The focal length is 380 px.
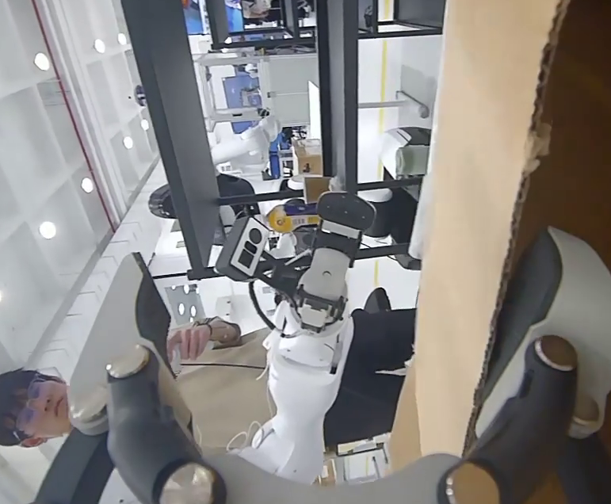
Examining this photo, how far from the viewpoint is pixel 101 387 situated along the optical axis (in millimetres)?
88

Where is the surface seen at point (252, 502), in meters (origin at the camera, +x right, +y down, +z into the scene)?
(-0.008, 0.038, 0.062)

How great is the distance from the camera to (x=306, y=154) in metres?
1.85

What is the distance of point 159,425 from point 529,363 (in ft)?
0.23

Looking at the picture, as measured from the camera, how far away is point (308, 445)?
0.60 meters

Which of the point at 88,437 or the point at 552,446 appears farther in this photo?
the point at 88,437

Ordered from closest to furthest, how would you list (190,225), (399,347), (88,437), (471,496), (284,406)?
(471,496), (88,437), (284,406), (190,225), (399,347)

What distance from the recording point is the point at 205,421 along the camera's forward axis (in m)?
0.89

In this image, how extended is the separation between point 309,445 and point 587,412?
593 millimetres

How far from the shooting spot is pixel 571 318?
0.07 m

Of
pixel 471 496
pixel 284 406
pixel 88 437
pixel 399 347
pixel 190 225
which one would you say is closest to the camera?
pixel 471 496

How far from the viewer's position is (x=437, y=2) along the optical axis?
1.51m

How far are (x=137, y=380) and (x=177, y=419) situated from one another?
0.44 inches

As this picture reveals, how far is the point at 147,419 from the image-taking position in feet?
0.25

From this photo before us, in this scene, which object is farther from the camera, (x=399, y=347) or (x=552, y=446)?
(x=399, y=347)

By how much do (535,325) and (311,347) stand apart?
0.45m

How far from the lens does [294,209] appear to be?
78.7 cm

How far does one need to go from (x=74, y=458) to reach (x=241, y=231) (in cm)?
33.8

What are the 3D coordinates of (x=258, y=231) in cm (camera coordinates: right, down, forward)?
(-5.2, -1.6, 42.8)

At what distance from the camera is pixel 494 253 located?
93 millimetres

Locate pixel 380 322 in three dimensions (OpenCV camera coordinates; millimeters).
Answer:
(215, 224, 1123)

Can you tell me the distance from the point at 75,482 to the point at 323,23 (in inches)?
37.16
